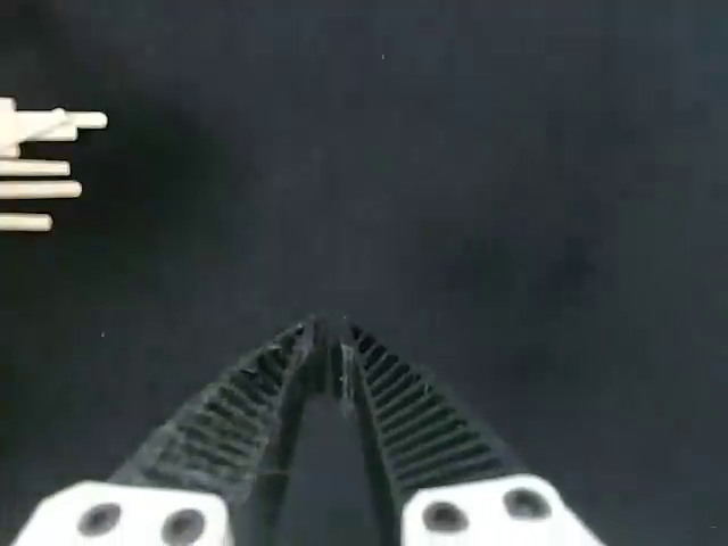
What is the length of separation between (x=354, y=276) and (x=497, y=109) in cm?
11.2

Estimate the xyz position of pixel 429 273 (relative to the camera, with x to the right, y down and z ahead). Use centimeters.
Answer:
(3.4, 0.3, 24.5)

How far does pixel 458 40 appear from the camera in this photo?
25.8cm

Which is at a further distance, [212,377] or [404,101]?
[404,101]

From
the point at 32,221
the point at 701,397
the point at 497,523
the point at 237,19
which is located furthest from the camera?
the point at 701,397

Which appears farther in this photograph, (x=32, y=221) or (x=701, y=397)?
(x=701, y=397)

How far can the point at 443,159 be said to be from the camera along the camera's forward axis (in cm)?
25.1

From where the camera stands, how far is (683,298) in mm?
270

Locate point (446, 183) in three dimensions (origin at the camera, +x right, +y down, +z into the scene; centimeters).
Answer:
(4.3, -4.0, 25.1)

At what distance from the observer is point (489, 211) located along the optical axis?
25.4 centimetres

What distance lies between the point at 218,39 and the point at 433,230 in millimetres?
132

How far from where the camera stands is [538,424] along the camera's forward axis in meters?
0.249

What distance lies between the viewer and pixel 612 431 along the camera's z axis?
0.256 metres

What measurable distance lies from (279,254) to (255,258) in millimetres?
11

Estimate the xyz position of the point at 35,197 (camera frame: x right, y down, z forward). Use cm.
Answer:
(-13.3, -2.9, 21.4)

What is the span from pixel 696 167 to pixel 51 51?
0.321 meters

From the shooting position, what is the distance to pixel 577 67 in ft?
0.886

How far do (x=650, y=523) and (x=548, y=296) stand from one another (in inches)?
4.87

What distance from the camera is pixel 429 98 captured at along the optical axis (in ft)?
0.829

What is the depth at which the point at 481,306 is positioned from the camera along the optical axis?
0.249 m

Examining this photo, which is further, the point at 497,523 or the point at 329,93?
the point at 329,93

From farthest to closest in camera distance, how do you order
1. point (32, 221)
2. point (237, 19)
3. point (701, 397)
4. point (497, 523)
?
point (701, 397), point (237, 19), point (32, 221), point (497, 523)

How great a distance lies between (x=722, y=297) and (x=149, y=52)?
31.0cm
